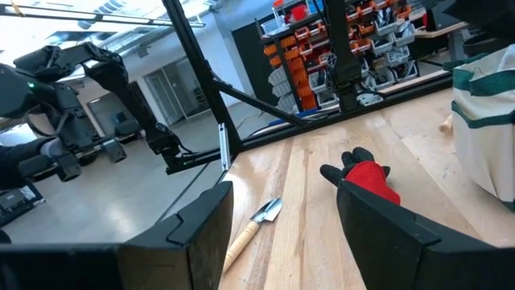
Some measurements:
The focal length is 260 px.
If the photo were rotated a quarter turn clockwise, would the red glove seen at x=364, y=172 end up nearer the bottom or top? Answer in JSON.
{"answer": "bottom"}
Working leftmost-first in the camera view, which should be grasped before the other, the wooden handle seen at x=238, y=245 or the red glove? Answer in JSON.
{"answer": "the wooden handle"}
